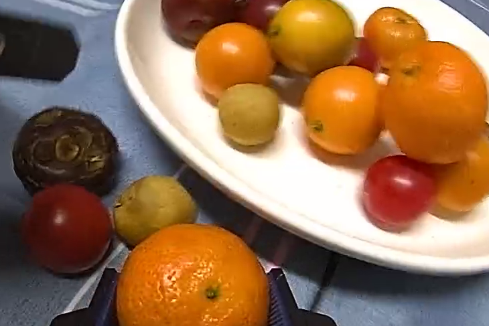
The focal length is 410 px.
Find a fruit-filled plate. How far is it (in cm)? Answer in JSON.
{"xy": [313, 192], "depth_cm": 16.3}
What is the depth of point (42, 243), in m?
0.125
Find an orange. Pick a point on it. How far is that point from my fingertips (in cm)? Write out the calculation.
Where the fingertips would meet: pixel (198, 288), depth ≈ 12.9 cm
Orange: pixel (190, 286), depth ≈ 10.3 cm
Ahead = object depth - fingertip depth = 10.3 - 12.9 = -2.6 cm
Right of the fingertips ≈ -0.2 cm
Down from the fingertips ≈ -0.8 cm
Straight-line distance = √(ahead² + right² + down²) = √((-2.6)² + (-0.2)² + (-0.8)²) = 2.7 cm
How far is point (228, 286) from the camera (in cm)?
10.5
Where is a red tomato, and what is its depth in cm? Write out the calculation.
Pixel: (67, 222)
Edge pixels: (28, 210), (107, 249)
Size in the image = √((107 - 28)² + (249 - 210)²) = 88 px
True size ≈ 2.9 cm
Depth = focal length · true size / size in the image = 410 · 2.9 / 88 = 13.5 cm
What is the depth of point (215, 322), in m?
0.101
